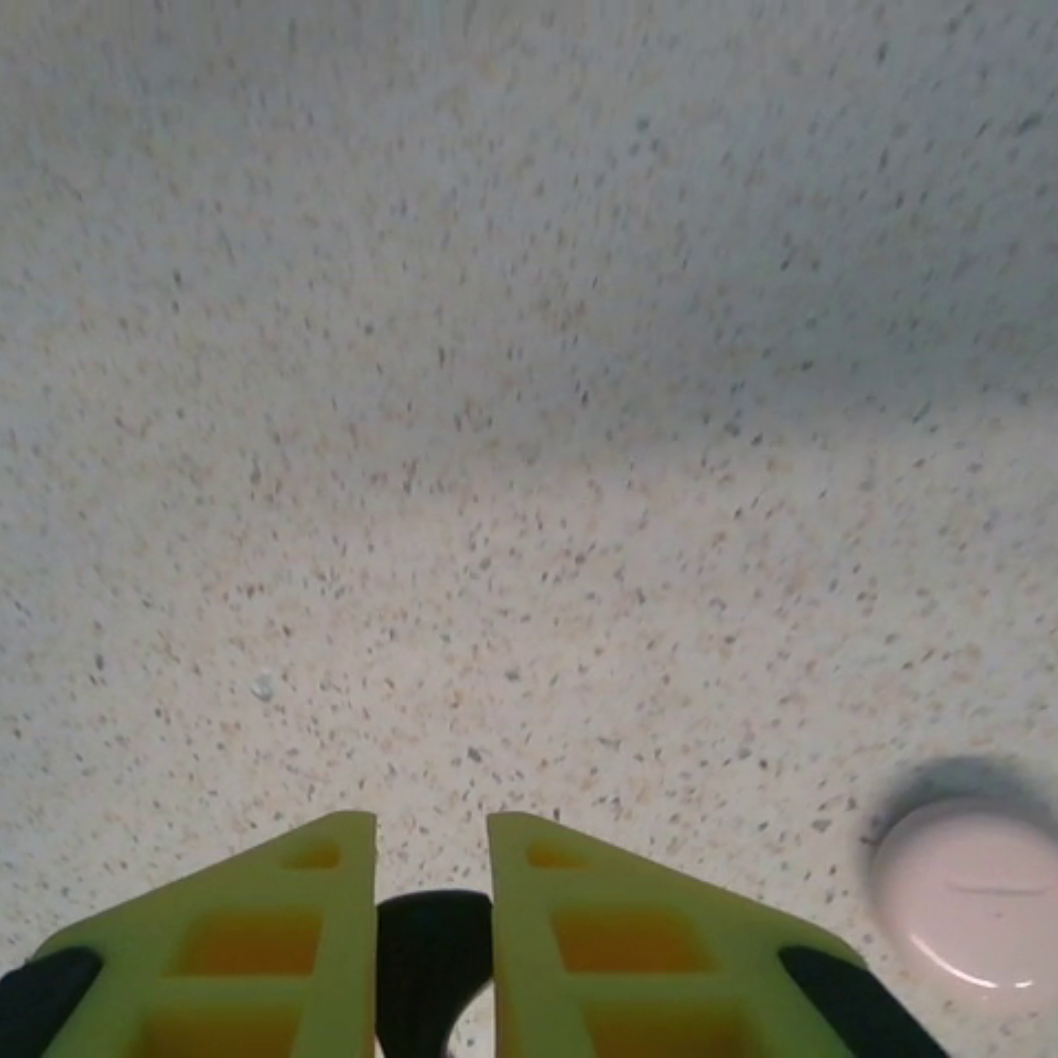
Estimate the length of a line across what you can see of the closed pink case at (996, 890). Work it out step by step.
Real size ≈ 4.5 cm
Opposite edges: (942, 986), (1033, 826)
Apparent size = sqrt((1033 - 942)^2 + (986 - 826)^2) = 184 px
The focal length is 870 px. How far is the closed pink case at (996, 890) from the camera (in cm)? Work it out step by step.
Depth = focal length * real size / apparent size = 870 * 4.5 / 184 = 21.3 cm
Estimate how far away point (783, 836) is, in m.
0.235
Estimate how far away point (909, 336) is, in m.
0.246
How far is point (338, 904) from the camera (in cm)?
7.1
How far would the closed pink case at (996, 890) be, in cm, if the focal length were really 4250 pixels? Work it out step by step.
Depth = focal length * real size / apparent size = 4250 * 4.5 / 184 = 103.9 cm
